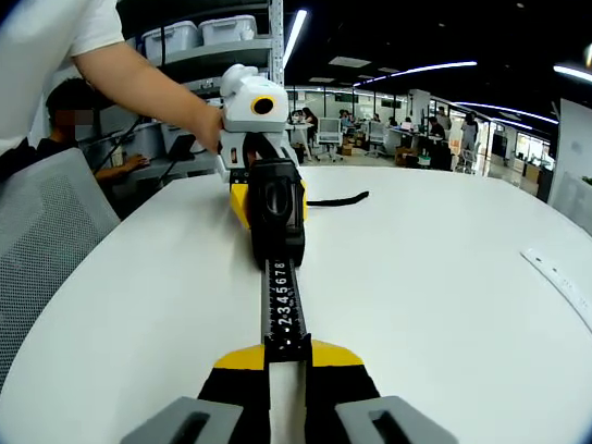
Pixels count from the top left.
Input: How far is the spot at pixel [164, 142] from where the picture was taken?
Output: 112.4 cm.
Input: Farther one, the spot at pixel [470, 241] or the spot at pixel [468, 320]?
Output: The spot at pixel [470, 241].
Input: I want to know how far the spot at pixel [211, 95] is from the camera.
Output: 197.7 cm.
Input: Depth of the spot at pixel [167, 371] from the viewer?
Output: 9.9 cm.
Input: From where the camera sits, does the spot at pixel [449, 342] lie nearer than the spot at pixel [242, 44]?
Output: Yes.
Input: Using depth, how far is the spot at pixel [449, 342] from the spot at pixel [167, 371]?
Output: 18.2 cm.
